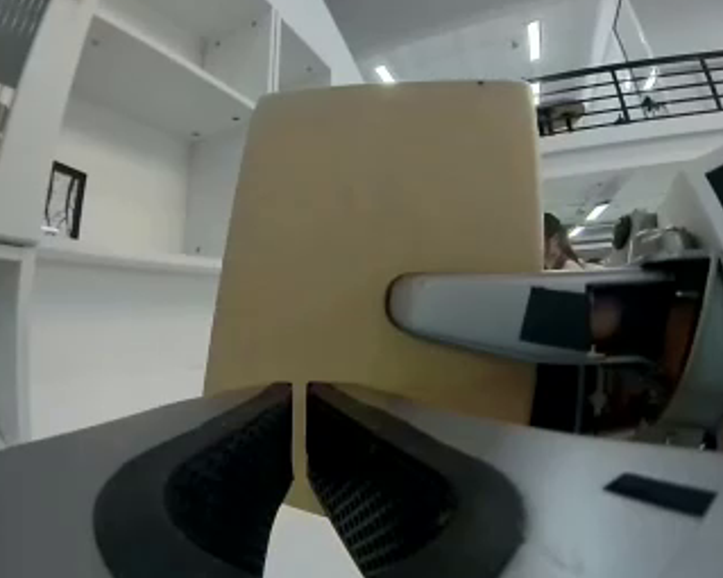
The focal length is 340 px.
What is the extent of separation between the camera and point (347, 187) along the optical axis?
158 millimetres

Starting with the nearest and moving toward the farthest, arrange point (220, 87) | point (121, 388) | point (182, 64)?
point (182, 64)
point (220, 87)
point (121, 388)

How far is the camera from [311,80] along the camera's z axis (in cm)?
90.4

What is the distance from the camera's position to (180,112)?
551 mm

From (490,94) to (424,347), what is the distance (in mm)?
122

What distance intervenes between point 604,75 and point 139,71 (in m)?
5.787

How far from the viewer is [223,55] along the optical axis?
2.212 ft

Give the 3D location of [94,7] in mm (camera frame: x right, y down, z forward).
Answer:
(-330, -345, 253)

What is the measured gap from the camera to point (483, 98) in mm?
147

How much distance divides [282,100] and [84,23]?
0.367m

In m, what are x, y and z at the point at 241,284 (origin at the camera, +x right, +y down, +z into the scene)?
(-0.062, -0.001, 0.171)

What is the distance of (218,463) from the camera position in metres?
0.075

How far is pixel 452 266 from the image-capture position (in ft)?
0.478

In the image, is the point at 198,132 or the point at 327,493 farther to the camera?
the point at 198,132

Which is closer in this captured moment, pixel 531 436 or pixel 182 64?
pixel 531 436

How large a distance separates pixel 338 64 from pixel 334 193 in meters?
1.752

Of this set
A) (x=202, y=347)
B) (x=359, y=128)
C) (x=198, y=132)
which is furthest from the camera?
(x=202, y=347)

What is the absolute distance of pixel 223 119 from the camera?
599 mm

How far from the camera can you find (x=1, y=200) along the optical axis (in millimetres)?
212

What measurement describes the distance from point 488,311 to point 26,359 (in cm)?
41.3

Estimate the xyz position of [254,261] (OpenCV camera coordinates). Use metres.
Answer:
(-0.054, -0.013, 0.169)

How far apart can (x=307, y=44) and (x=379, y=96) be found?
32.38 inches

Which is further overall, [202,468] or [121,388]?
[121,388]
